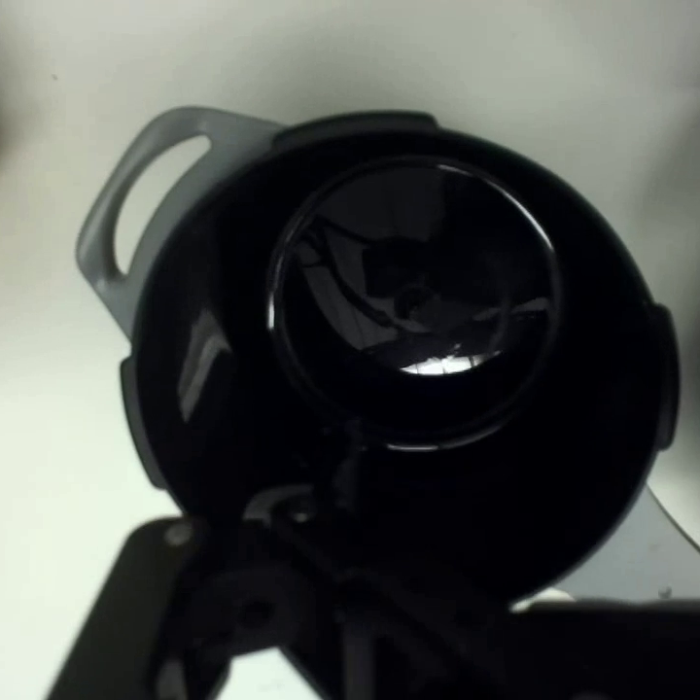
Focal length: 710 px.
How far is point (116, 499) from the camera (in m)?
0.256
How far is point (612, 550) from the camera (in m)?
0.162
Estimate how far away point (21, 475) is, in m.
0.256
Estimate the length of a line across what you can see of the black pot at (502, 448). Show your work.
Actual span ≈ 12.8 cm
Opposite edges: (78, 257), (676, 411)
Span in pixels = √((676 − 78)² + (411 − 257)²) = 618 px
